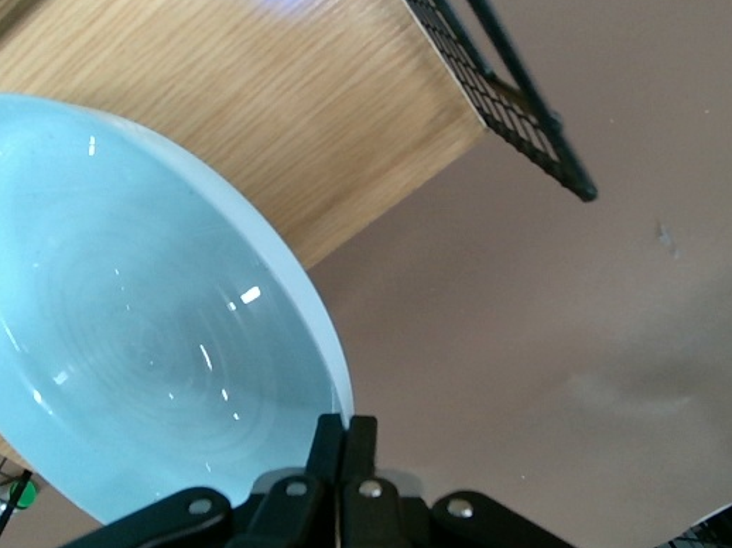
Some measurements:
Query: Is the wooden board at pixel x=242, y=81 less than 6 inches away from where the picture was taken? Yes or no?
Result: no
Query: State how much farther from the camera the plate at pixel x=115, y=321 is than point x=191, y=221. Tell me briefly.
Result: Looks like 1.6 inches.
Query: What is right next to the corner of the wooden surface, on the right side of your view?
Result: A black mesh object
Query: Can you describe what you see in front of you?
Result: A shiny light blue dish fills much of the left side, with its edge at my black gripper. Behind it is a light wooden surface with a black mesh object at its corner. The rest of the view is mostly a plain brownish surface, with a small bit of green at the lower left.
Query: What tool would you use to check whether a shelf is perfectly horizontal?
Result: A spirit level
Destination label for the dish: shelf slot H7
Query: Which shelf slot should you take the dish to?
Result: The dish should go to shelf slot H7.
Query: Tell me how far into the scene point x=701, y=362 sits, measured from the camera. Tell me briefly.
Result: About 20.8 inches from the camera.
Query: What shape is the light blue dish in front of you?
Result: The light blue dish is round.
